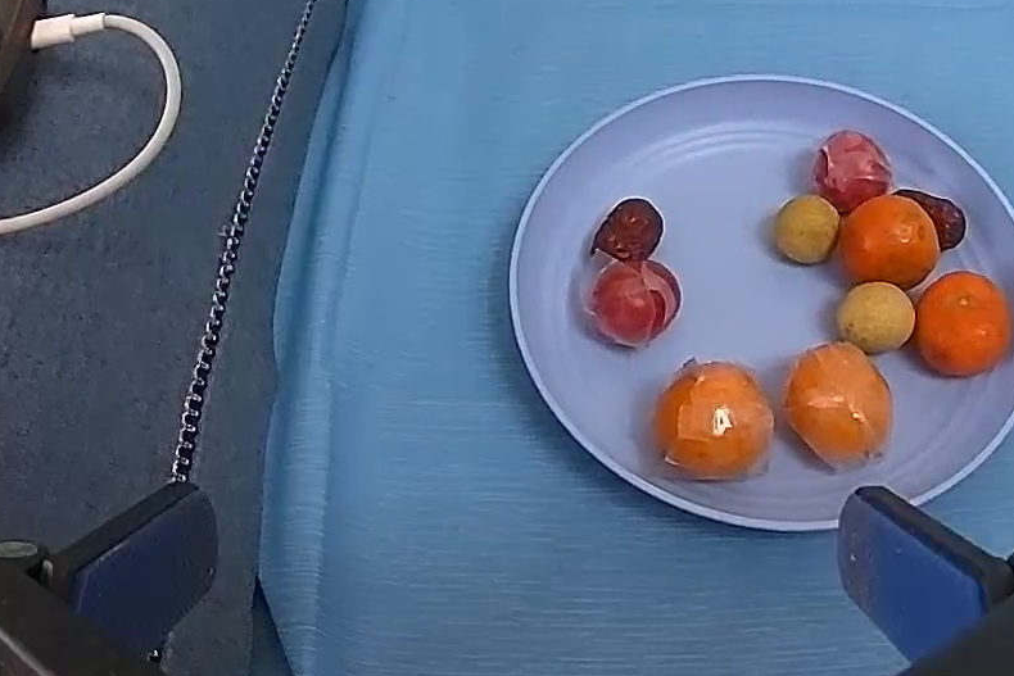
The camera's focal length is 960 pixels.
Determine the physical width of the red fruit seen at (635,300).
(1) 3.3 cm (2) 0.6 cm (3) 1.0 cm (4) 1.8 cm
(1)

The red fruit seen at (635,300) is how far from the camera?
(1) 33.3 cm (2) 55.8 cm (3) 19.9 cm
(1)

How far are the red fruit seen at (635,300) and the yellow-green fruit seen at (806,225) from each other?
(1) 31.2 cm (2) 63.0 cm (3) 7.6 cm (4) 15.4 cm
(3)

